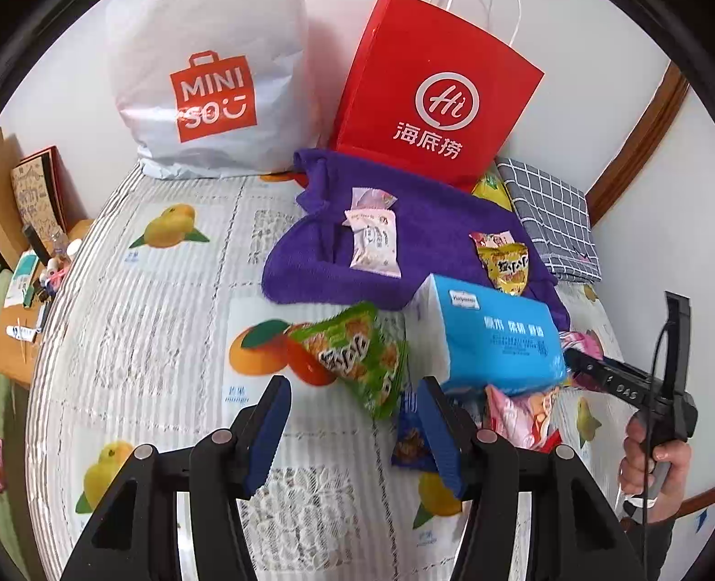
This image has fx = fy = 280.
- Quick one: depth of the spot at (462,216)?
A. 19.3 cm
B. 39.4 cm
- B
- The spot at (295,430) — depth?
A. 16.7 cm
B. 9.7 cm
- A
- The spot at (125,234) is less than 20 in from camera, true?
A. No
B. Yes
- B
